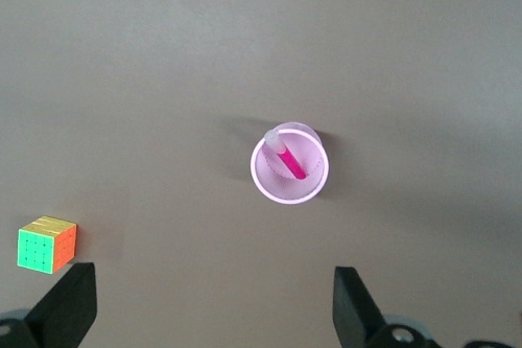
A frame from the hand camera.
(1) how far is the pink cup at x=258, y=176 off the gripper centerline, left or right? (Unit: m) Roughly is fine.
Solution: 0.03 m right or so.
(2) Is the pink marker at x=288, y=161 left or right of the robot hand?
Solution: Hmm, right.
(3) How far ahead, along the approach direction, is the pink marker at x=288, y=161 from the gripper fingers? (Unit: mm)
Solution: 340 mm from the fingertips.
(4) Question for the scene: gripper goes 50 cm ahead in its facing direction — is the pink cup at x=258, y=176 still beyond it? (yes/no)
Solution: No.
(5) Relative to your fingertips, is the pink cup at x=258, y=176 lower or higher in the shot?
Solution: In the shot, the pink cup at x=258, y=176 appears higher than the fingertips.
